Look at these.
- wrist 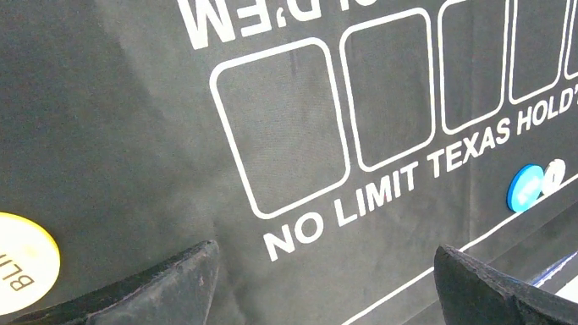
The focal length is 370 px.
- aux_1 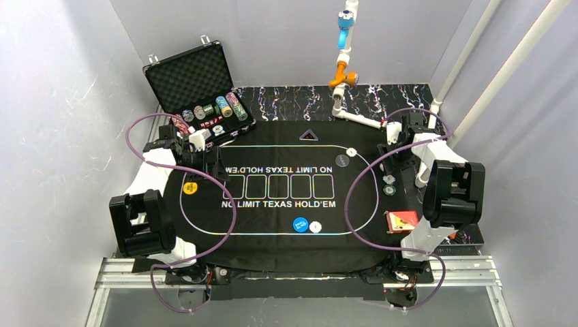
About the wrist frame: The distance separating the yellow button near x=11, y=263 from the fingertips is 6 inches.
